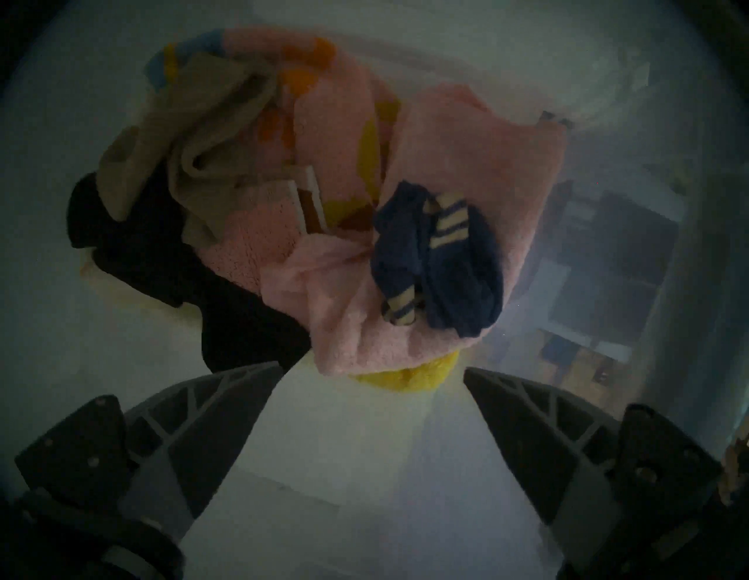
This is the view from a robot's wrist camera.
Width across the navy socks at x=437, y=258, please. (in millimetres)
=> Approx. 77 millimetres
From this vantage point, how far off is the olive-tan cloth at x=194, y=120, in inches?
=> Approx. 6.3 inches
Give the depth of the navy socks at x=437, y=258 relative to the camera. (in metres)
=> Approx. 0.164 metres
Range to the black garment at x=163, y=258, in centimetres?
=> Approx. 18.8 centimetres
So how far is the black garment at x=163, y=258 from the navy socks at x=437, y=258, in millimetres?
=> Approx. 190 millimetres
